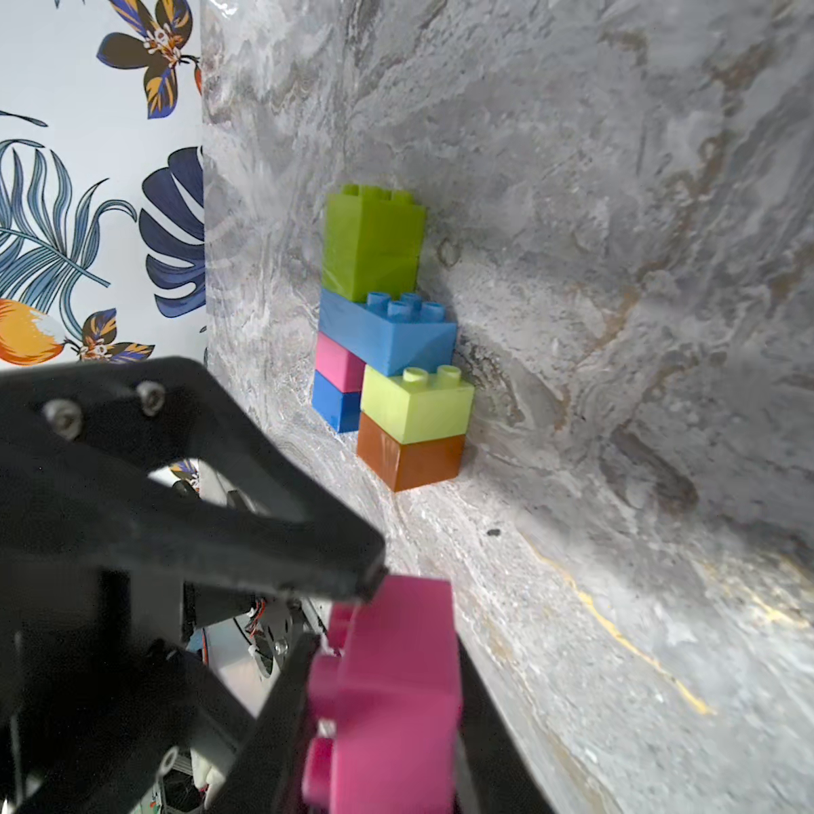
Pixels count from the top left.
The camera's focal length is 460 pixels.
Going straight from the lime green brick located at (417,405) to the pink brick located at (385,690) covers 10 cm.
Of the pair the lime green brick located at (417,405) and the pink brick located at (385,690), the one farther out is the lime green brick.
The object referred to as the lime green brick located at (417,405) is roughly 4 cm long.
